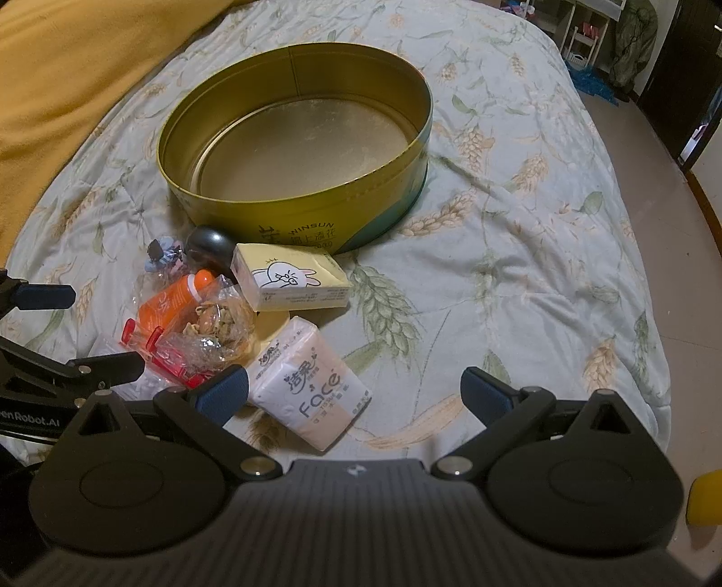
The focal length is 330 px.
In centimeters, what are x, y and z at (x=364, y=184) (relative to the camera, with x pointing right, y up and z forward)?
(0.6, 7.3, 23.1)

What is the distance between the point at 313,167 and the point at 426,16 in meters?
0.536

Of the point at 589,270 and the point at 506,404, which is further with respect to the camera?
the point at 589,270

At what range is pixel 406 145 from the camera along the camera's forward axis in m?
0.347

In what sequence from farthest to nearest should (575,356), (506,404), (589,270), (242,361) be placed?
1. (589,270)
2. (575,356)
3. (242,361)
4. (506,404)

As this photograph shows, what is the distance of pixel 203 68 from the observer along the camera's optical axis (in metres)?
0.452

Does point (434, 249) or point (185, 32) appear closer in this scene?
point (434, 249)

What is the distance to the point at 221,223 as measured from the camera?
243mm

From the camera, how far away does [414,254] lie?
0.913ft

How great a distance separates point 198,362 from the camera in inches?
7.79

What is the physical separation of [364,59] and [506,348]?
35.1 cm

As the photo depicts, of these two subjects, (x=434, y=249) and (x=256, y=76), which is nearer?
(x=434, y=249)

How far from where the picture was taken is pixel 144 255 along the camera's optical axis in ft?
0.971

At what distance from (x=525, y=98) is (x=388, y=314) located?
1.309 feet

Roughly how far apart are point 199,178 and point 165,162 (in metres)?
0.069

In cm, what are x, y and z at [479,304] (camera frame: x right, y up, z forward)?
(9.8, -1.4, 25.8)

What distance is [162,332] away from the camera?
241mm

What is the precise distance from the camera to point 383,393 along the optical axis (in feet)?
0.745

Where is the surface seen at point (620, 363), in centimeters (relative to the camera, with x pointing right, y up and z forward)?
(23.6, -6.8, 22.7)

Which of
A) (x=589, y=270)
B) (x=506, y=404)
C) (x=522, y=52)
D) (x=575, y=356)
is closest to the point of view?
(x=506, y=404)

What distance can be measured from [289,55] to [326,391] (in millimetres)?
395

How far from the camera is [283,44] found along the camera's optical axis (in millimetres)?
481

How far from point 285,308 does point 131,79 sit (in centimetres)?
57.9
